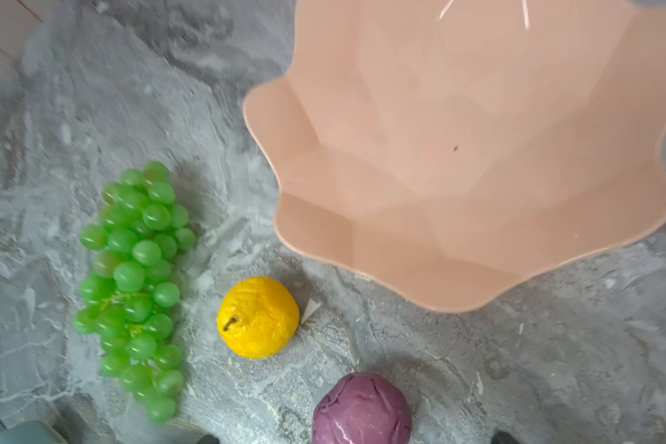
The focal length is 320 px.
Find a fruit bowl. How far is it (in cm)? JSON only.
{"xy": [459, 126], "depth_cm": 24.3}
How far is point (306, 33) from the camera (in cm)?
23.5
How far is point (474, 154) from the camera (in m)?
0.234
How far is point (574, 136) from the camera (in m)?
0.201
